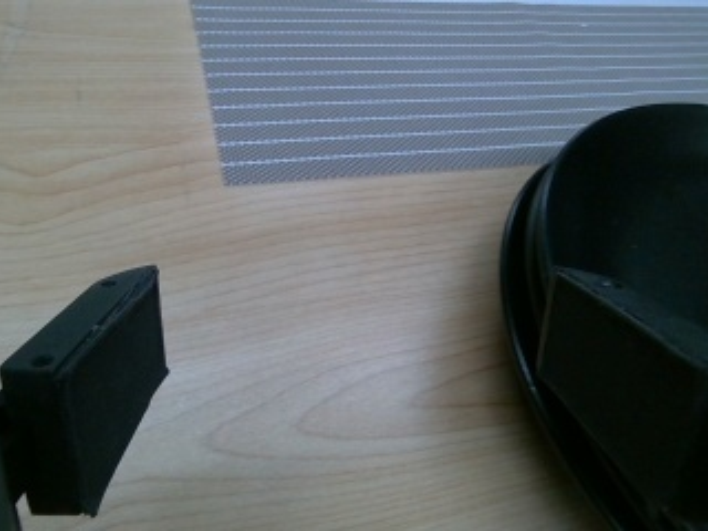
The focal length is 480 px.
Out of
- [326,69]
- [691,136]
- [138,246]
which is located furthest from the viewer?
[326,69]

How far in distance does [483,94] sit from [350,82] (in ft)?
0.251

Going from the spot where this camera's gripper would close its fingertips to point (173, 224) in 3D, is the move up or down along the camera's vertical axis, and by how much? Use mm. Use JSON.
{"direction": "up", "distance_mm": 24}

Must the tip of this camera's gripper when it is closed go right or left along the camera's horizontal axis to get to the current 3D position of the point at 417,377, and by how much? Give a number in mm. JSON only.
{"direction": "right", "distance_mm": 22}

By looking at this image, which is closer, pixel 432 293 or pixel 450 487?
pixel 450 487

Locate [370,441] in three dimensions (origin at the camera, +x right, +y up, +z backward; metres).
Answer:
(0.005, -0.056, -0.153)

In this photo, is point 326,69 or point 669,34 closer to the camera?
point 326,69

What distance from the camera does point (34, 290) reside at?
0.155m

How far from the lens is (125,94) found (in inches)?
8.52

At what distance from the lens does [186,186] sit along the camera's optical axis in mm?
194

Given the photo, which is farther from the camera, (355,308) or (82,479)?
(355,308)

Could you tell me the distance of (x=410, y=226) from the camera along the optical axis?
0.208 m

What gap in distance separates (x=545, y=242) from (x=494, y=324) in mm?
51

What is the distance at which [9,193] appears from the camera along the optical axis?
6.82 inches

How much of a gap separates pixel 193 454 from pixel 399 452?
0.064 m

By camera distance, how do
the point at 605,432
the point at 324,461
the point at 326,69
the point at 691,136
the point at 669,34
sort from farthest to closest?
the point at 669,34, the point at 326,69, the point at 691,136, the point at 324,461, the point at 605,432

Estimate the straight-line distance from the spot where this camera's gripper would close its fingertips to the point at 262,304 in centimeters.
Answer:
6.7

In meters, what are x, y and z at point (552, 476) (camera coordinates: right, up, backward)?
(0.063, -0.068, -0.160)

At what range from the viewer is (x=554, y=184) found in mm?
171

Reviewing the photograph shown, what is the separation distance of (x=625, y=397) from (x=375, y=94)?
8.29 inches

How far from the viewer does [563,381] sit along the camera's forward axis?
0.093 meters

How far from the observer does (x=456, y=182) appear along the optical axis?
0.753 ft

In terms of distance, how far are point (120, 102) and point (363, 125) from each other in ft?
0.380

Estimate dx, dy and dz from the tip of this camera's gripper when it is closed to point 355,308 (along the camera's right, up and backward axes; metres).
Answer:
(0.001, -0.008, -0.065)

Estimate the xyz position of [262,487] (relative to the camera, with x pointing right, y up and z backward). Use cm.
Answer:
(-2.7, -6.5, -13.8)

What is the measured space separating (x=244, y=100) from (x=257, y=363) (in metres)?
0.137

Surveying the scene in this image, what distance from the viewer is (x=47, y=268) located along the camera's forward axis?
160 mm
